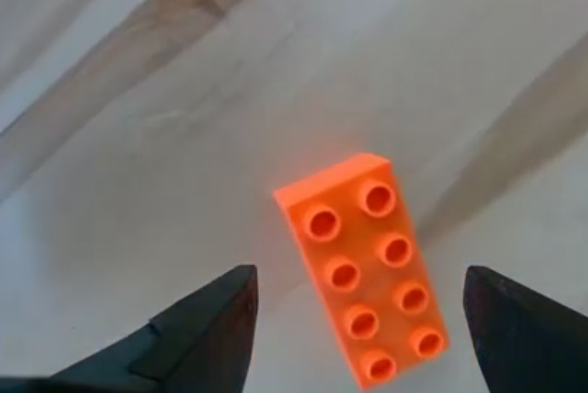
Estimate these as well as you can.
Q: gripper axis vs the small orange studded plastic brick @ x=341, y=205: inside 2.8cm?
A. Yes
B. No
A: A
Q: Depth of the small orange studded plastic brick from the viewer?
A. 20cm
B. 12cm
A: B
